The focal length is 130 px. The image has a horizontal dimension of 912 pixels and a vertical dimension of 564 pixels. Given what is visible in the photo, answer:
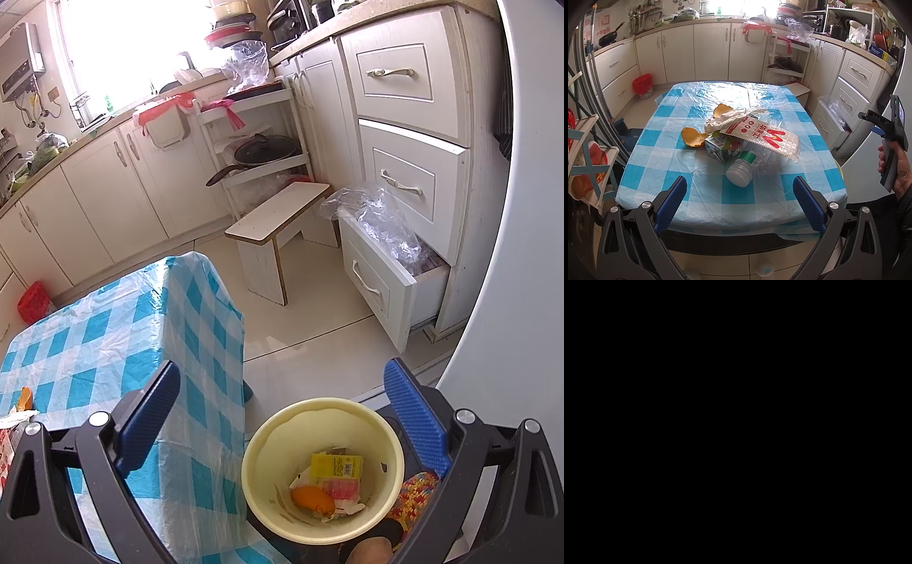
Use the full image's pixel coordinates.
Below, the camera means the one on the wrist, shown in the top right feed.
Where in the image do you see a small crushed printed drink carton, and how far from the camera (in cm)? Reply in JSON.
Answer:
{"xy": [719, 148], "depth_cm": 22.4}

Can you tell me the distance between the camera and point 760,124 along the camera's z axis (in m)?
0.254

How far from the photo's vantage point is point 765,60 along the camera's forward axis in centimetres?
118.7

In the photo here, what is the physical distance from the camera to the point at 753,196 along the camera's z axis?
0.210 metres

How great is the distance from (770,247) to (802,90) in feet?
3.596

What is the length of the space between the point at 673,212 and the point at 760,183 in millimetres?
177

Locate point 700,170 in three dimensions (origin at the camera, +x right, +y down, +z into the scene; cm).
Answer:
(-7.4, 5.7, 24.0)

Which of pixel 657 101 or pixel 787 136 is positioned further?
pixel 657 101

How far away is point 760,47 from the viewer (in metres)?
1.083

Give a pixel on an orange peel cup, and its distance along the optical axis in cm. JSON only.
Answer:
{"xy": [692, 140], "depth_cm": 28.1}

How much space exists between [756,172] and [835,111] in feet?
2.481

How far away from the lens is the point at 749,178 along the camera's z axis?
0.197 meters

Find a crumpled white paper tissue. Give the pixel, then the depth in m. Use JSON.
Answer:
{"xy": [727, 119], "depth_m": 0.242}

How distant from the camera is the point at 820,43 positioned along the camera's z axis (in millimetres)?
718

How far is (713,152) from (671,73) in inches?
57.10

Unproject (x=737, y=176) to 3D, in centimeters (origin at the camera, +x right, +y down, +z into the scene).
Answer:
(-0.2, 5.5, 19.3)

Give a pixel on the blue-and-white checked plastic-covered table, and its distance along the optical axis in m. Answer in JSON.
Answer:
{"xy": [658, 155], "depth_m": 0.250}

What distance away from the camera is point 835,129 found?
645 millimetres

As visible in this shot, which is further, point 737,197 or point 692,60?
point 692,60

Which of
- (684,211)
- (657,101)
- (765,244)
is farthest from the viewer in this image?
(657,101)

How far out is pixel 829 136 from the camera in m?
0.701
